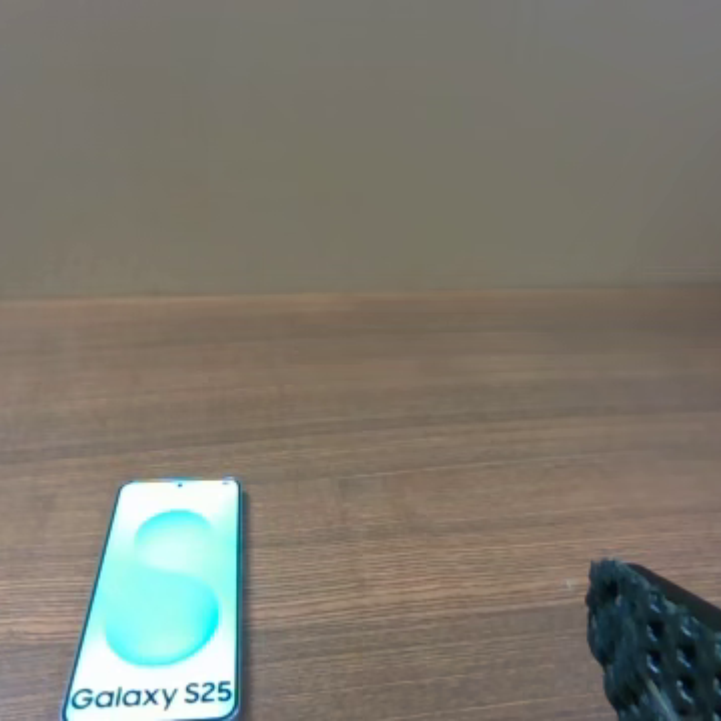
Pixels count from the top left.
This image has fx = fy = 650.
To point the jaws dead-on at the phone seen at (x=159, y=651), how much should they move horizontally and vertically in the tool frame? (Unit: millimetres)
Left by 60 mm; down by 162 mm.

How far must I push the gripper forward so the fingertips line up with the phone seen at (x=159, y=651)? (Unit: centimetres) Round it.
About 12 cm.

